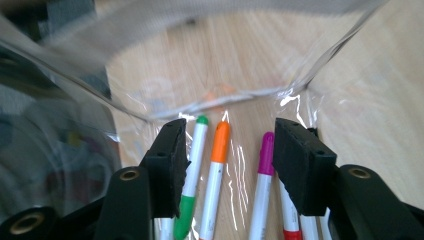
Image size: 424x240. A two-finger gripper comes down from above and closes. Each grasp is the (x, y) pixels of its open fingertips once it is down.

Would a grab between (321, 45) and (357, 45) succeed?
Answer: Yes

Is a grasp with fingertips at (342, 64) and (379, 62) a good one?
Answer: No

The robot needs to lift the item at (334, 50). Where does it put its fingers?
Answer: [[327, 41], [348, 54]]

